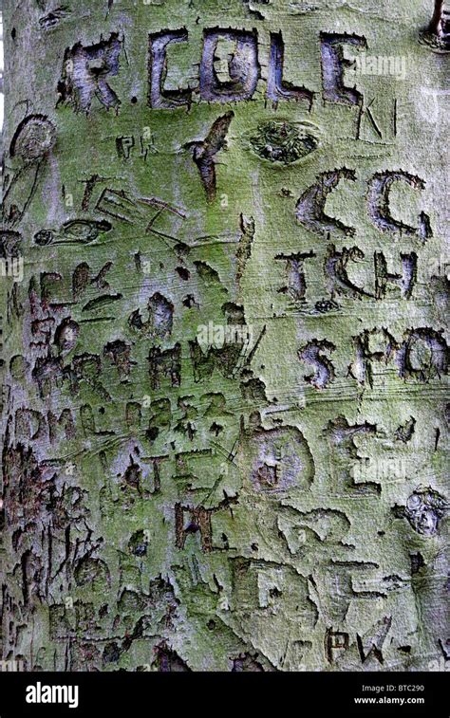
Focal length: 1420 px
(1) What's the z-distance of the carved bird shape from the camera? Tell me briefly.
Solution: Maybe 1.57 metres.
(2) How far does the camera sit from pixel (x=36, y=598)? Tell me briefly.
Solution: Roughly 1.58 metres.
(3) What's the distance from my viewpoint to pixel (x=245, y=464)? Tell me briefly.
Solution: Around 1.52 metres.
(4) Work out how far pixel (x=13, y=321) is from the camera's viewpoint. Tell me briefly.
Solution: That's 1.66 metres.
(5) From this vantage point, how far off is pixel (x=180, y=468)? Tell me briefly.
Solution: About 1.52 metres.
(6) Could you work out the distance between pixel (x=245, y=464) and the carved bird shape near (x=210, y=152)? Tell me briefly.
Solution: Close to 0.35 metres.
(7) Give the 3D distance separating pixel (x=180, y=468) and pixel (x=13, y=321). Tell me briefly.
Solution: Estimated: 0.29 metres.
